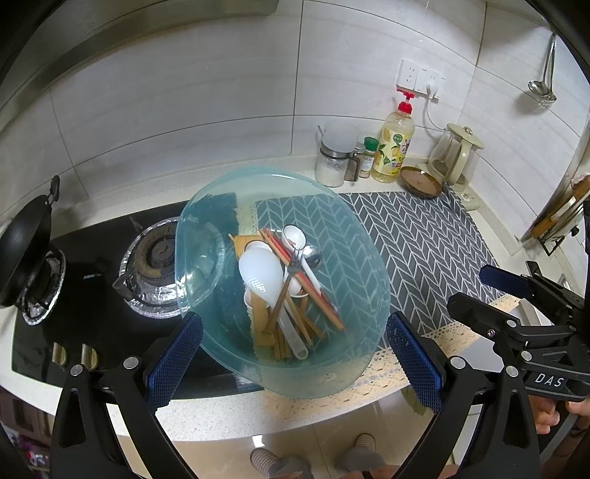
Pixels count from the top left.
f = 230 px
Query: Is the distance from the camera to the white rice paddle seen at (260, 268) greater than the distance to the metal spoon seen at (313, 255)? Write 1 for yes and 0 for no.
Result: 0
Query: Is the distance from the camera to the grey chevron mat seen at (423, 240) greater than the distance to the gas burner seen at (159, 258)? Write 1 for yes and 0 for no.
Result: 1
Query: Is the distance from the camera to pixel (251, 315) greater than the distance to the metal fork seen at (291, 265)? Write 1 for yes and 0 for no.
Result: 0
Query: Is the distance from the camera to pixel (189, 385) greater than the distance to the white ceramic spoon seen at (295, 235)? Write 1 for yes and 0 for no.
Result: 0
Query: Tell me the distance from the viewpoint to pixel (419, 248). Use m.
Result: 0.444 metres.
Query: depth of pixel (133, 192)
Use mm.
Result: 479 millimetres.
